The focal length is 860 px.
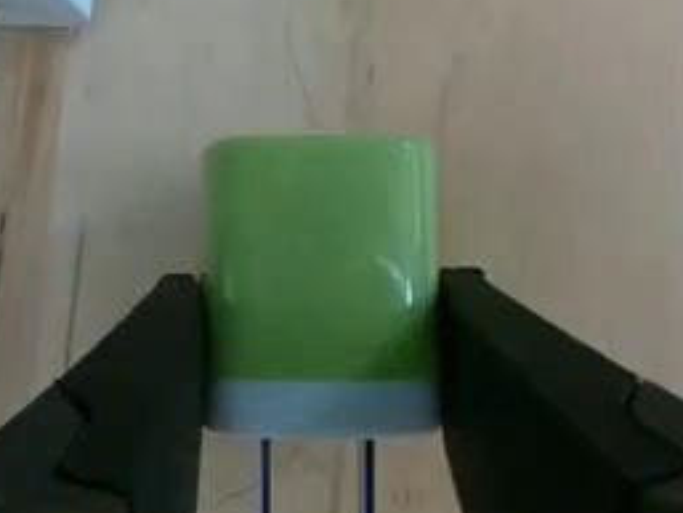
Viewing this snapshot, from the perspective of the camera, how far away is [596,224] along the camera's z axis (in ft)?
0.455

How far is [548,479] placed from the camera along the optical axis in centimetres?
7.8

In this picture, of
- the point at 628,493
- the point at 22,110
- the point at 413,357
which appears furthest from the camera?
the point at 22,110

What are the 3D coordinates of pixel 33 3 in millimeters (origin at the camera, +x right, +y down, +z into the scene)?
(-46, -37, 122)

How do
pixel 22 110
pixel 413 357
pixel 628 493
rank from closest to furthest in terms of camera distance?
pixel 628 493, pixel 413 357, pixel 22 110

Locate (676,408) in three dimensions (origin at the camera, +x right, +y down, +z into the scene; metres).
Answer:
(0.027, 0.012, 0.075)

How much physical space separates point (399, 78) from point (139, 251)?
0.050m

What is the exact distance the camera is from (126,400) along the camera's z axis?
72 mm

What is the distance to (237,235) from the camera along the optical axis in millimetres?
101

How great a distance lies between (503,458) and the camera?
0.285 ft

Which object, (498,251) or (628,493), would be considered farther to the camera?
(498,251)

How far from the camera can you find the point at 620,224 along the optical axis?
13.9cm

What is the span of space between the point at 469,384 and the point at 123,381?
0.037 metres

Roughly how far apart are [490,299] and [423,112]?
4.7 centimetres

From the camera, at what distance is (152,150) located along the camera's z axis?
0.451 feet

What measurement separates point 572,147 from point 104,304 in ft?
0.257

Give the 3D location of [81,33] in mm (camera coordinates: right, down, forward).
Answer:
(-43, -37, 136)

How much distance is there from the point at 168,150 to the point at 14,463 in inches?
3.25

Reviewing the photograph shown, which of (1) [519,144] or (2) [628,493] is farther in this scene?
(1) [519,144]

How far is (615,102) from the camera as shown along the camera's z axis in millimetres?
138

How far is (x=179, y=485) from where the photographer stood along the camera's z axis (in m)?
0.083

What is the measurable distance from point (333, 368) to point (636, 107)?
7.0 cm
